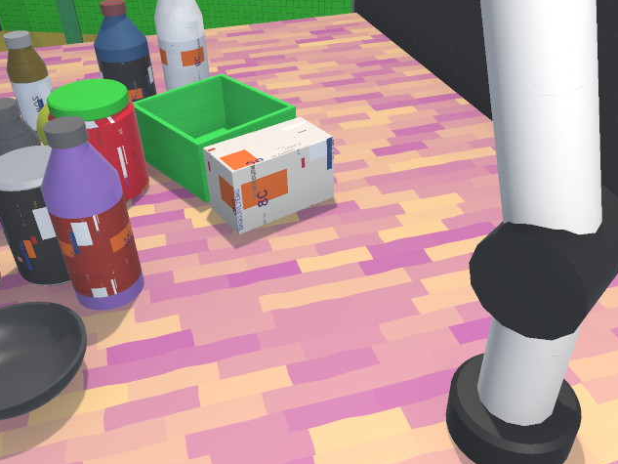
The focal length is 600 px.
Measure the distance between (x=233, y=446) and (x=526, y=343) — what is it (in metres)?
0.206

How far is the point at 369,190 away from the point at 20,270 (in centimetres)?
36.3

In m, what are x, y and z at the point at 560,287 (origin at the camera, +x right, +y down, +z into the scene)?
(0.123, 0.027, 0.294)

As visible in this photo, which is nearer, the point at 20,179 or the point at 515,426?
the point at 515,426

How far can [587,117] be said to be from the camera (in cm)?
27.6

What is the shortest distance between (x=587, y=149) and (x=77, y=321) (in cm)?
37.9

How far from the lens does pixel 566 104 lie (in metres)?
0.270

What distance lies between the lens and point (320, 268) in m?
0.564

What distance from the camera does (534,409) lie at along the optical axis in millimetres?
369

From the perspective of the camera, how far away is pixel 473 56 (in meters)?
0.825

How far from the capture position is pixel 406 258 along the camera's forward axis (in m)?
0.573

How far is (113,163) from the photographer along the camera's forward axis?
0.627m

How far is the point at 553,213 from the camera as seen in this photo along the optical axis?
0.961 feet

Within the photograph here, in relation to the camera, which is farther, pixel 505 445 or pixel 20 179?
pixel 20 179

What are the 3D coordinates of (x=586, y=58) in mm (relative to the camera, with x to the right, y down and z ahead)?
(122, -77, 265)

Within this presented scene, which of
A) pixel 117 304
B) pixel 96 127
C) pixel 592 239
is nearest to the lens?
pixel 592 239

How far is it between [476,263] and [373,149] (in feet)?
1.457
